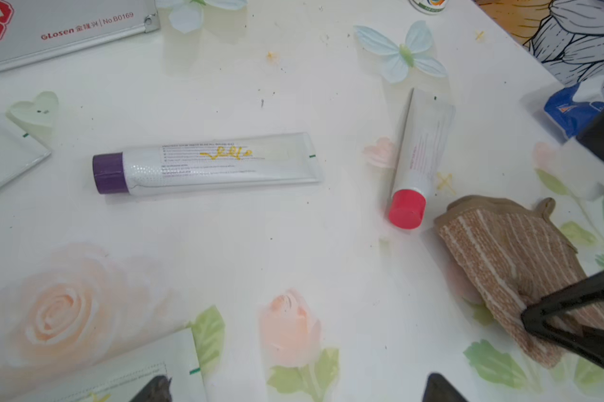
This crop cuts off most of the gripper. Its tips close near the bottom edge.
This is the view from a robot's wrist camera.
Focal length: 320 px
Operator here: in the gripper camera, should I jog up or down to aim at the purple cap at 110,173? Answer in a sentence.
From the wrist cam's viewpoint, getting the tool on the purple cap at 110,173 means going up.
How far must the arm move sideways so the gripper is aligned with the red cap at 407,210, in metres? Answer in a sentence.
To be in line with the red cap at 407,210, the fingertips should slide 0.083 m right.
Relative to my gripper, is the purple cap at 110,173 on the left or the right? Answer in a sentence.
For alignment with the purple cap at 110,173, the direction of travel is left.
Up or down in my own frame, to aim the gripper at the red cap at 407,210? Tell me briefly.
It's down.
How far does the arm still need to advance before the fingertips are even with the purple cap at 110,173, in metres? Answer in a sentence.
In the gripper's forward direction, the gap from the tips to the purple cap at 110,173 measures 0.152 m.
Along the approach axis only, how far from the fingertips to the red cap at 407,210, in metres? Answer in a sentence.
To be level with the red cap at 407,210, the gripper must still advance 0.172 m.
